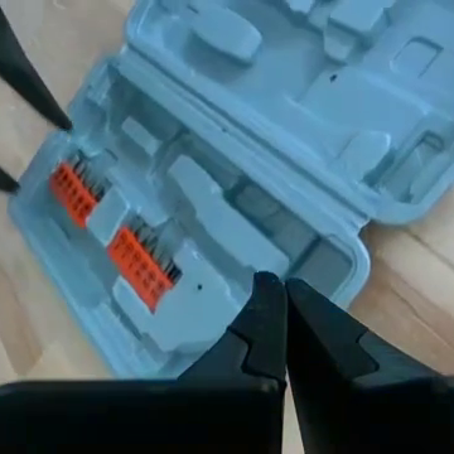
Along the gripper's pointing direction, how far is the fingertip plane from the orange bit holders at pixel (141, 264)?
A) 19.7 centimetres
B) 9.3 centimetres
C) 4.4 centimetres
B
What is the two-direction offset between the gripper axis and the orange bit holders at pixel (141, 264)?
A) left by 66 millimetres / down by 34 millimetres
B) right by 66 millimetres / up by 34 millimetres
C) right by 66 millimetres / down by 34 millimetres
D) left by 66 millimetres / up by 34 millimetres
A
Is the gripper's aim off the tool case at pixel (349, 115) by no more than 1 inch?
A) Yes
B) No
B
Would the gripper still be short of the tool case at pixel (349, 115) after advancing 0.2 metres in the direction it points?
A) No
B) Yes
A
